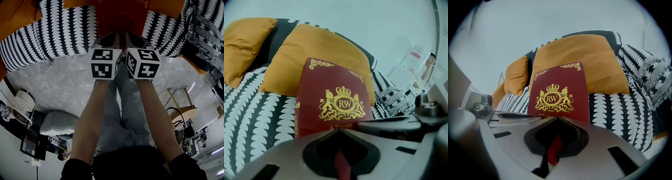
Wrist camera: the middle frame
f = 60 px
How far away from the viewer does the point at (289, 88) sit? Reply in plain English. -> As far as I can tell, the point at (289, 88) is 0.166 metres from the camera.
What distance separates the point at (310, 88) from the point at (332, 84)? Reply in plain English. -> The distance separating the point at (310, 88) and the point at (332, 84) is roughly 0.045 metres.
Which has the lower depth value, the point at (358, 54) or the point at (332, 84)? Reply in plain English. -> In this photo, of the point at (358, 54) and the point at (332, 84), the one closer to the camera is the point at (332, 84).
